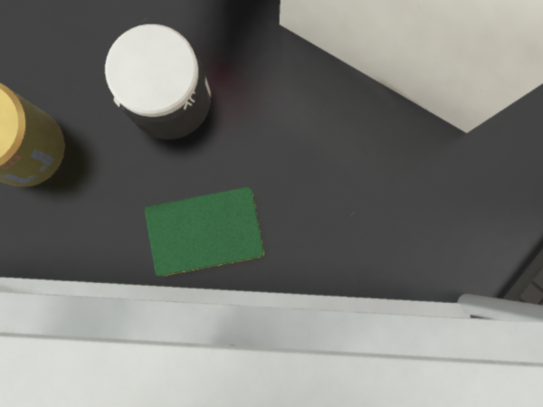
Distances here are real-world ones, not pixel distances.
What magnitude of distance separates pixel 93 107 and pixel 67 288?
169 millimetres

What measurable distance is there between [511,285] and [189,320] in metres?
0.34

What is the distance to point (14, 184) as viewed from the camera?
0.61m

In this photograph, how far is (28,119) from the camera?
53.6 cm

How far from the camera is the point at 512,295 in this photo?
2.000ft

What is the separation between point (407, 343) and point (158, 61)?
290 mm

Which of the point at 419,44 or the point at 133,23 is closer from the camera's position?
the point at 419,44

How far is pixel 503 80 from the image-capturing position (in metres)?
0.49

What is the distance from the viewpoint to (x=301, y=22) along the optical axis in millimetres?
607

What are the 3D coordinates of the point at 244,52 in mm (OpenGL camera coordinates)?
(-25, 142, -642)

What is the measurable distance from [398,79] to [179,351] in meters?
0.45

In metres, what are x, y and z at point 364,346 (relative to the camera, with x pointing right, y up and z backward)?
(0.056, -0.086, -0.408)

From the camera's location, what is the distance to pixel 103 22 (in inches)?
25.37

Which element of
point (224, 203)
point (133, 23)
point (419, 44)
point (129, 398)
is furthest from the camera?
point (133, 23)

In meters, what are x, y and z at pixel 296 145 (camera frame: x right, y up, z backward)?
(0.023, 0.055, -0.635)

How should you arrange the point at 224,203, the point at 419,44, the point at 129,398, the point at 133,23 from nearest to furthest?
the point at 129,398 < the point at 419,44 < the point at 224,203 < the point at 133,23

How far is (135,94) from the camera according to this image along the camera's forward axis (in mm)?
534

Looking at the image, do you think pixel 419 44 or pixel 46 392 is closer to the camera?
pixel 46 392

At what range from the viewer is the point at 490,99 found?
1.756ft

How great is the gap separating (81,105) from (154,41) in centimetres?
13.6

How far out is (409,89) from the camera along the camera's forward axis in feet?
2.02

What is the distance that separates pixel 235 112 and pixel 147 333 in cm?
28.4
